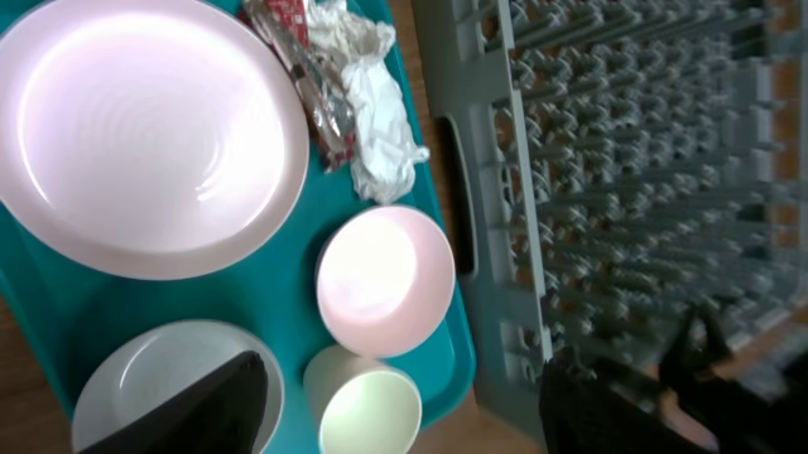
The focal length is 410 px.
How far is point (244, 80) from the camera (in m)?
0.297
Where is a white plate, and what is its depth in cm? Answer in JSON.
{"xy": [155, 133], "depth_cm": 27.6}
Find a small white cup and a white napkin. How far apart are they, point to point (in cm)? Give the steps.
Small white cup: pixel (371, 421), depth ≈ 32.8 cm
White napkin: pixel (355, 39), depth ≈ 31.5 cm
Gap in the image plane ≈ 30.1 cm
Depth gap = 32.8 − 31.5 = 1.3 cm
Total distance = √(gap in the image plane² + depth gap²) = √(30.1² + 1.3²) = 30.1 cm
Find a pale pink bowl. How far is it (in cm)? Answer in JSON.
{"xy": [385, 273], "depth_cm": 36.9}
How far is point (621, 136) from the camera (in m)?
0.473
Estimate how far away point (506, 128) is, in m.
0.315
